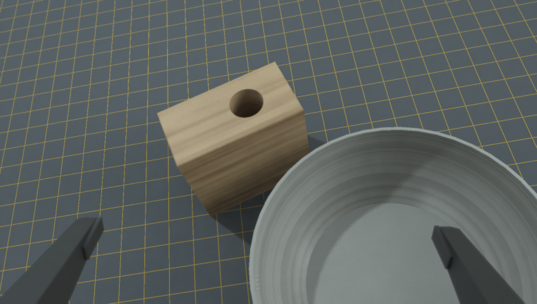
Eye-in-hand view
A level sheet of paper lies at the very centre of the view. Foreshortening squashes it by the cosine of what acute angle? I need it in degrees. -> 30
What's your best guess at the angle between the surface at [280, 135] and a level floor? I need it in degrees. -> 90
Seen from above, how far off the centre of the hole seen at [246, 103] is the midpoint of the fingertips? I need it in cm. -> 7
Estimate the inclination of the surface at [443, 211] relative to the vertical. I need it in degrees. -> 45
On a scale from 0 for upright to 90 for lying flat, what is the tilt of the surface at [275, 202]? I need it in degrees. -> 7
